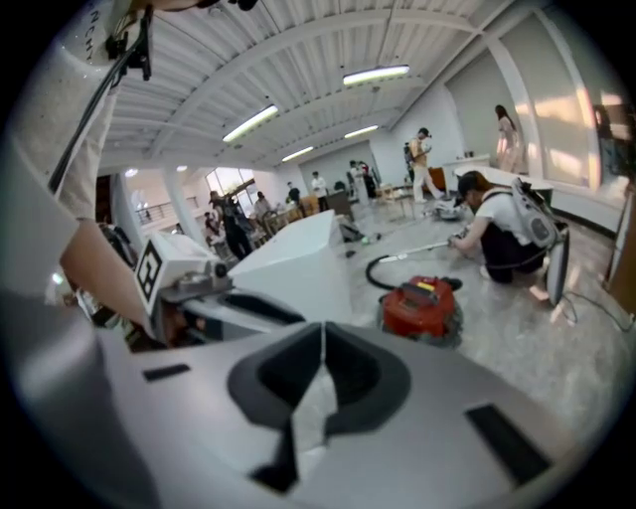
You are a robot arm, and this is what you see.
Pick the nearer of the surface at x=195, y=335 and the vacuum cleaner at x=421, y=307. the surface at x=195, y=335
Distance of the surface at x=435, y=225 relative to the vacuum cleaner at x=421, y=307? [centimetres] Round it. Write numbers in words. one hundred ninety-four centimetres
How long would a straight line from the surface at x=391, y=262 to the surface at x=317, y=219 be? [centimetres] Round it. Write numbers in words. ninety-five centimetres
